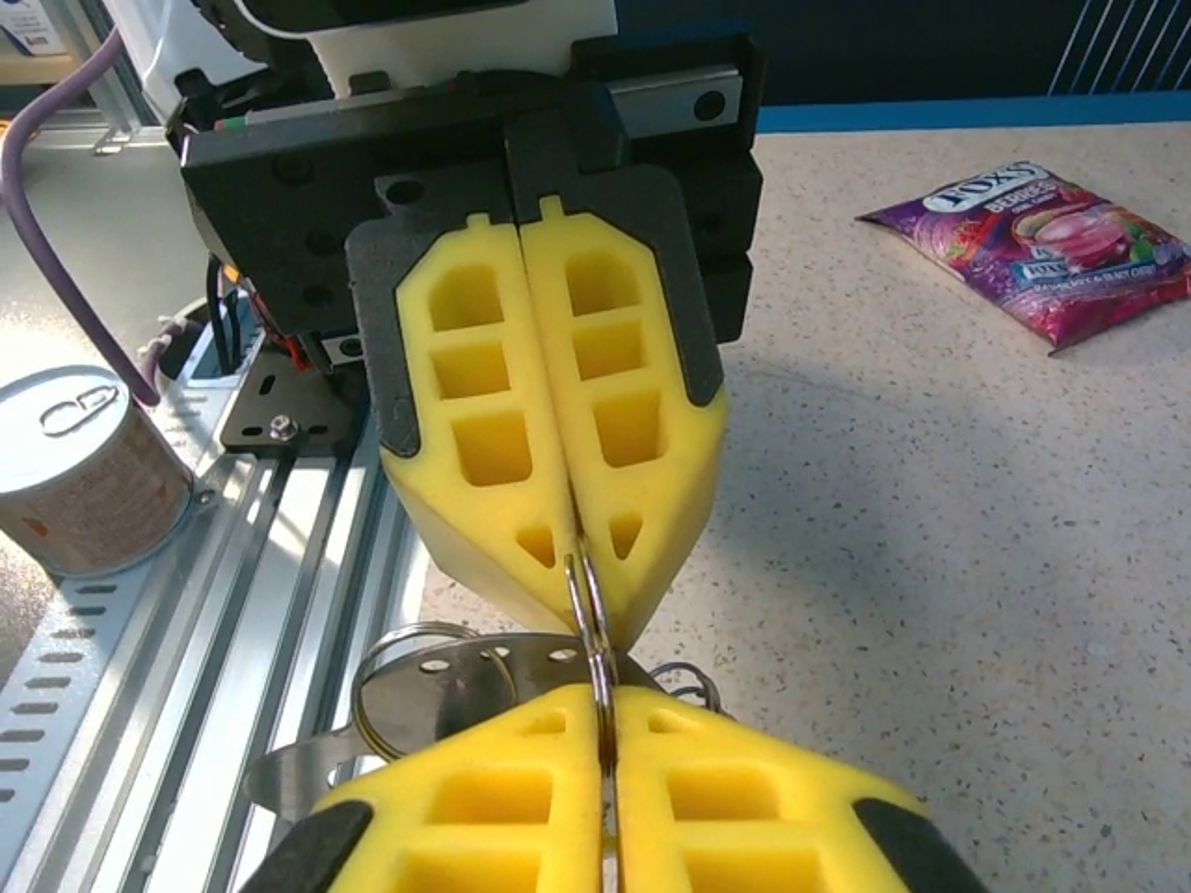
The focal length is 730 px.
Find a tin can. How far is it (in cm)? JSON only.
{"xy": [84, 467], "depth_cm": 29.0}
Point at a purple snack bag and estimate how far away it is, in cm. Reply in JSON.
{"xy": [1043, 242], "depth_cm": 43.0}
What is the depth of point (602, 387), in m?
0.106
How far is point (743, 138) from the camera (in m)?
0.146
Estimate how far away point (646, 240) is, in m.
0.114
